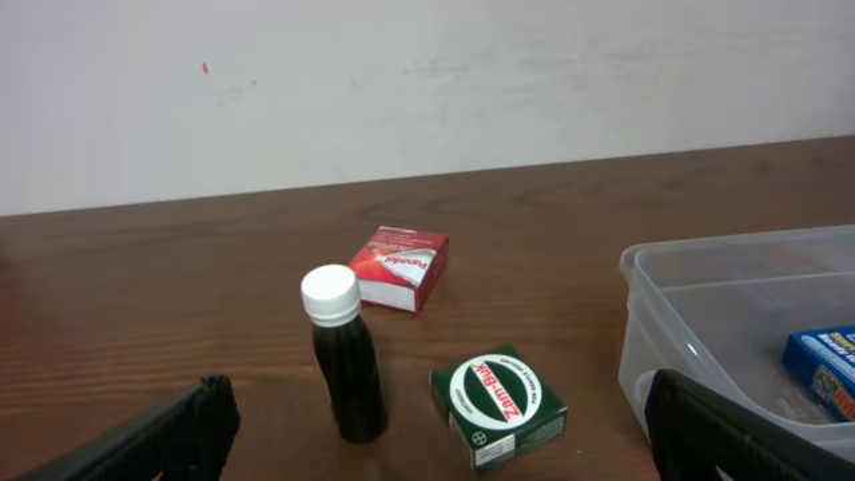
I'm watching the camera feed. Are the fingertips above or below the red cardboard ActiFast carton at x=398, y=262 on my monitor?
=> The fingertips appear below the red cardboard ActiFast carton at x=398, y=262 in the picture.
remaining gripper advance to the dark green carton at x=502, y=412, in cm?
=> About 11cm.
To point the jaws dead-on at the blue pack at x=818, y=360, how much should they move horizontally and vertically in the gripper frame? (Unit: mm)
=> In the gripper's own frame, pointing the fingers straight at the blue pack at x=818, y=360 calls for a shift of 235mm right and 107mm down.
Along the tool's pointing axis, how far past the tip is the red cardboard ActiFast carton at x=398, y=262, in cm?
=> 26cm.
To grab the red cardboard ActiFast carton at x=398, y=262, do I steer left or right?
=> It's left for the red cardboard ActiFast carton at x=398, y=262.
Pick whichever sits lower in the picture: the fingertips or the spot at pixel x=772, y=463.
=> In the picture, the spot at pixel x=772, y=463 appears lower than the fingertips.
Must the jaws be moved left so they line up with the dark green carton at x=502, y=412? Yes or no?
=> no
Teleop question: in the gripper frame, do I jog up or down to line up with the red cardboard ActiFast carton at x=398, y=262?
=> In the tool frame, the vertical direction toward the red cardboard ActiFast carton at x=398, y=262 is down.
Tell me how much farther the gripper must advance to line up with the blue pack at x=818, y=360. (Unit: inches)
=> That'd be 5in.
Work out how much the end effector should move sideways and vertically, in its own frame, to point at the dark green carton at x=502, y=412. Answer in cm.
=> In the gripper's frame, pointing the fingers straight at the dark green carton at x=502, y=412 calls for a shift of 4cm right and 13cm down.
